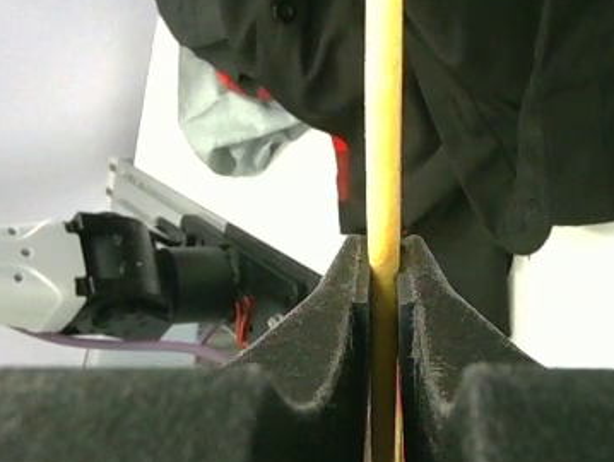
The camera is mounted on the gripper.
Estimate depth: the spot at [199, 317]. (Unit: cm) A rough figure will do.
56
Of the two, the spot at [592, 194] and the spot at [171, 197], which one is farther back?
spot at [171, 197]
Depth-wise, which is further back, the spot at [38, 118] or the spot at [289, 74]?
spot at [38, 118]
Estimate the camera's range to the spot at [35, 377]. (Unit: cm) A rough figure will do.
4
